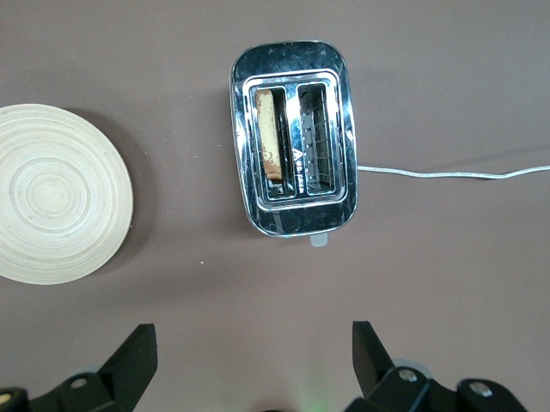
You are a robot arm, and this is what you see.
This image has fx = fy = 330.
Q1. quick check: the surface at (363,24) or the surface at (284,171) closer to cam? Return JSON.
A1. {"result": "surface at (284,171)"}

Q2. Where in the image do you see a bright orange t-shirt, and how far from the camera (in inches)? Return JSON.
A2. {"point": null, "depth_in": null}

Q3. distance camera the toaster
[inches] Return JSON.
A3. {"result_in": 16.7}

Q4. The surface at (379,69) — depth in inches? Return JSON.
A4. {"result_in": 23.4}

